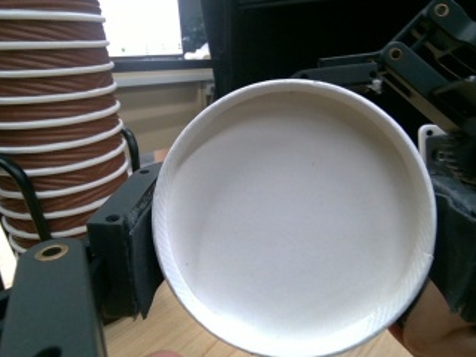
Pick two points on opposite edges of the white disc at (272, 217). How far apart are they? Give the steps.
Physical size ≈ 6.8 cm
Edge pixels: (152, 217), (435, 217)
Size in the image = 435 - 152 = 283 px
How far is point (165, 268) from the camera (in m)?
0.080
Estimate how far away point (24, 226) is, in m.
0.202
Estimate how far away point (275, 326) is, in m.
0.082
